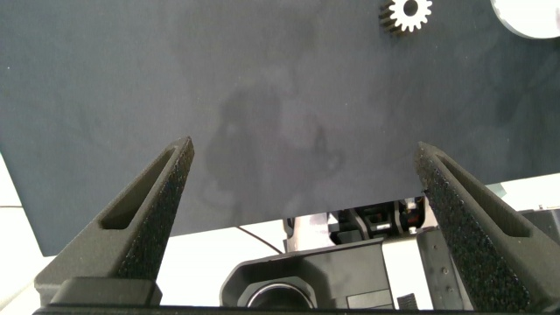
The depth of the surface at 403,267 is 38.5 cm.
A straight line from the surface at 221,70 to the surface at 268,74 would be 4.7 cm long.
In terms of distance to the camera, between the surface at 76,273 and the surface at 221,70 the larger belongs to the surface at 221,70.
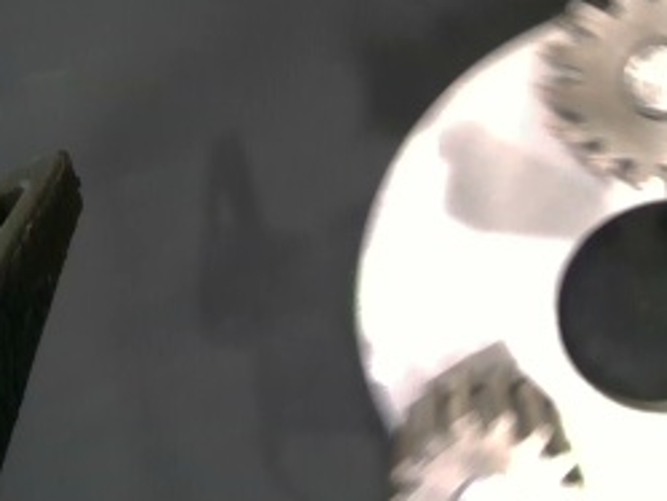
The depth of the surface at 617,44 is 17.5 cm.
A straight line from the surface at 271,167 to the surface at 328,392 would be 5.7 cm long.
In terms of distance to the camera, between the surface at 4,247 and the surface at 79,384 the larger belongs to the surface at 79,384.
